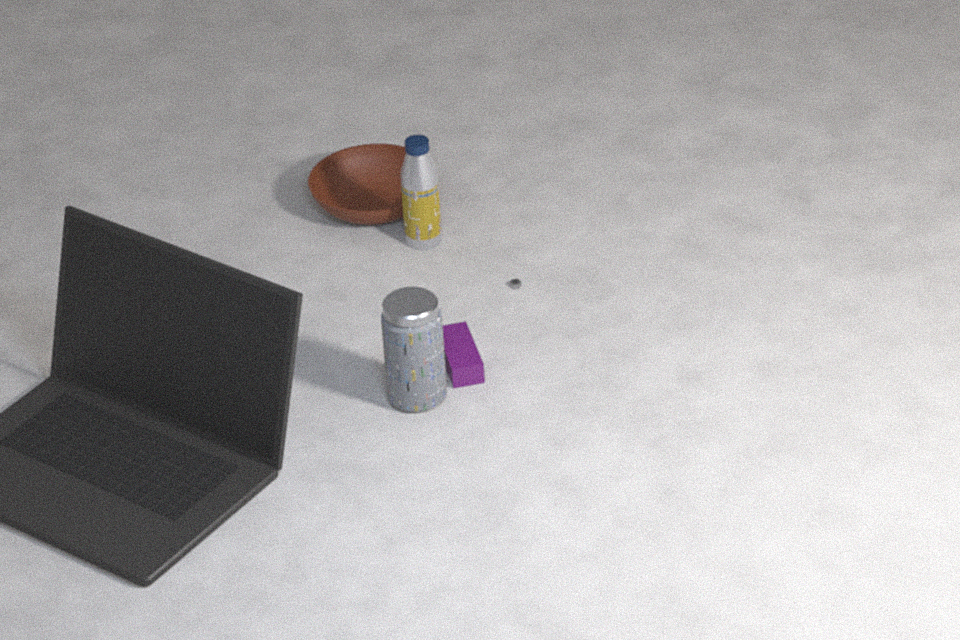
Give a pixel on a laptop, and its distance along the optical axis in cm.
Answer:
(148, 401), 329.3 cm

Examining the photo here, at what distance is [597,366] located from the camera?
3.35 meters

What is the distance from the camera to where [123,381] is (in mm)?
3309

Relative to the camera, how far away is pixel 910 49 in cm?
391.3

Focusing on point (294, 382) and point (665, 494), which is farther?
point (294, 382)

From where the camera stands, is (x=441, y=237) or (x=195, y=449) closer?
(x=195, y=449)

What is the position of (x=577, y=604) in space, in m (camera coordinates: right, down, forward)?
(0.102, 0.298, 3.013)

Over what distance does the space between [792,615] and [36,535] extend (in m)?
0.82

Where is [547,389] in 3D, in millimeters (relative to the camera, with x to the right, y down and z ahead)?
(78, 80, 3322)

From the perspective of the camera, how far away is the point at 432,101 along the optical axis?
3.86 m

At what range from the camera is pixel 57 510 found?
10.381 ft

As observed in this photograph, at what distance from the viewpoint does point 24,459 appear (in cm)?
324.2

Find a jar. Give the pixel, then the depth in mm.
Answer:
(413, 349), 3240 mm

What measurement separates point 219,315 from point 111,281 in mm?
159

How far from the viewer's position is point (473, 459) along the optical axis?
3.22 meters

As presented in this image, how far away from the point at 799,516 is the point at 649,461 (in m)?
0.19

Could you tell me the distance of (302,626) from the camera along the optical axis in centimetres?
300.6

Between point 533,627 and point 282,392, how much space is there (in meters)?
0.41

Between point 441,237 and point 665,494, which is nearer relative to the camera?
point 665,494
